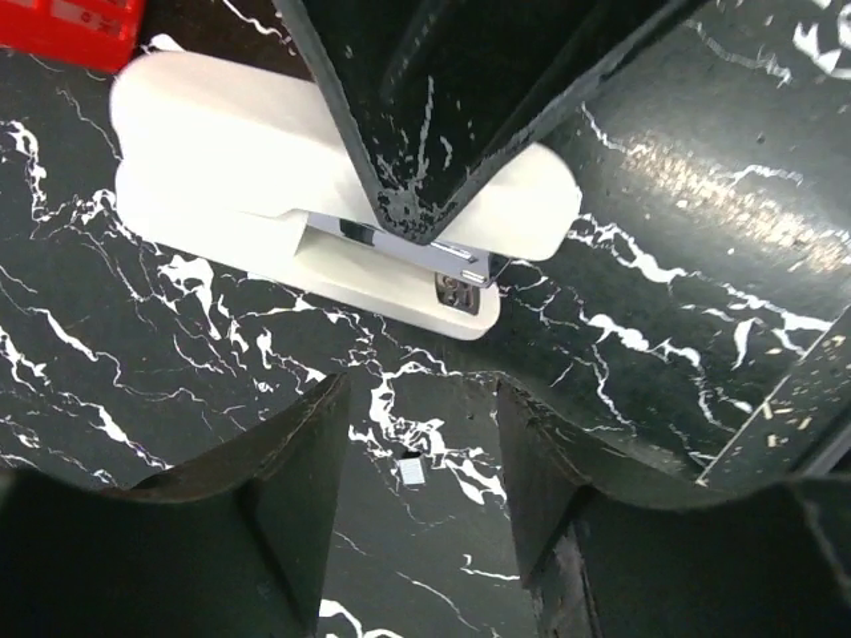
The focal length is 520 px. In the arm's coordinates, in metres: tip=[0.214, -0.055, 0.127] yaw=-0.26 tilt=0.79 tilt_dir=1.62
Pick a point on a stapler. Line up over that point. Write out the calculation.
Stapler: pixel (266, 160)
Where the gripper would land: (492, 335)
Error right in the picture ≈ -0.020 m
Error up in the picture ≈ 0.057 m
Picture right, in the arm's axes = (cos(yaw), sin(yaw)) = (cos(-0.26), sin(-0.26)) = (0.966, -0.257)
Picture up, in the arm's axes = (-sin(yaw), cos(yaw)) = (0.257, 0.966)
Move = error right × picture right + error up × picture up = -0.020 × (0.966, -0.257) + 0.057 × (0.257, 0.966) = (-0.005, 0.060) m
Goal = tip + move = (0.214, -0.055) + (-0.005, 0.060) = (0.209, 0.005) m
Length of the move = √((-0.005)² + 0.060²) = 0.060 m
Already lined up (within 0.02 m)? 0.060 ≥ 0.02, so no
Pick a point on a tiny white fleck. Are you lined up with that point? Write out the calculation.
Tiny white fleck: pixel (411, 471)
Where the gripper would land: (492, 335)
Error right in the picture ≈ -0.042 m
Error up in the picture ≈ -0.077 m
Picture right, in the arm's axes = (cos(yaw), sin(yaw)) = (cos(-0.26), sin(-0.26)) = (0.966, -0.257)
Picture up, in the arm's axes = (-sin(yaw), cos(yaw)) = (0.257, 0.966)
Move = error right × picture right + error up × picture up = -0.042 × (0.966, -0.257) + (-0.077) × (0.257, 0.966) = (-0.060, -0.064) m
Goal = tip + move = (0.214, -0.055) + (-0.060, -0.064) = (0.154, -0.119) m
Length of the move = √((-0.060)² + (-0.064)²) = 0.088 m
Lined up (within 0.02 m)? 0.088 ≥ 0.02, so no
